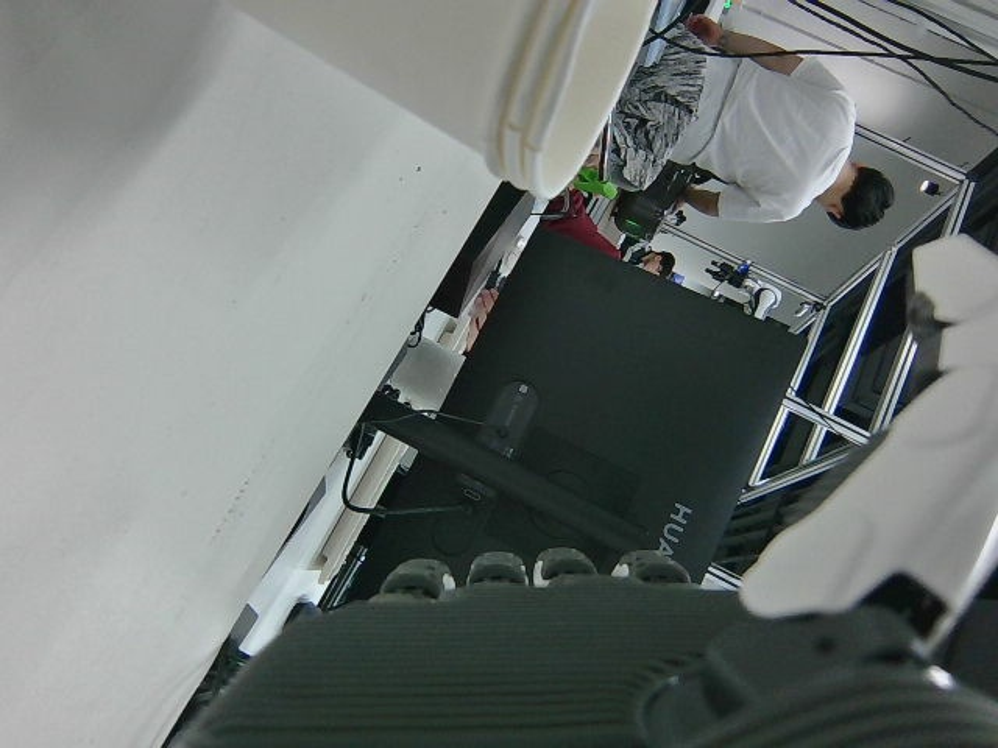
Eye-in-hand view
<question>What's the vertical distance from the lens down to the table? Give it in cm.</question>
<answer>15</answer>
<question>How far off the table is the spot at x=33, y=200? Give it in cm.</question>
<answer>0</answer>
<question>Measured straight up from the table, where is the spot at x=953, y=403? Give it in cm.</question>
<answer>19</answer>
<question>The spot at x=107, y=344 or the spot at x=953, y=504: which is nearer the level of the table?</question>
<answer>spot at x=107, y=344</answer>
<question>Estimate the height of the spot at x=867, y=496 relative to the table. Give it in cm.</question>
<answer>19</answer>
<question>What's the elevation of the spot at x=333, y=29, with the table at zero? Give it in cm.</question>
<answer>6</answer>
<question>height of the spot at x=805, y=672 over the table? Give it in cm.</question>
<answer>19</answer>
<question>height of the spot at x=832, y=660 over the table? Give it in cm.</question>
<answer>19</answer>
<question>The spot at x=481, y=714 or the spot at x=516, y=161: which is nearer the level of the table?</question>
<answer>spot at x=516, y=161</answer>
